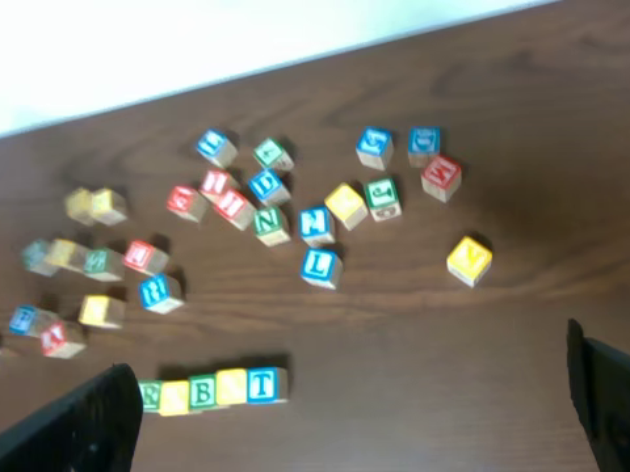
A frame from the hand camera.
A gripper closing on the cube at [469, 260] needs an opening of about 35 mm.
From where the picture was taken, the blue block at [376, 139] is about 459 mm away.
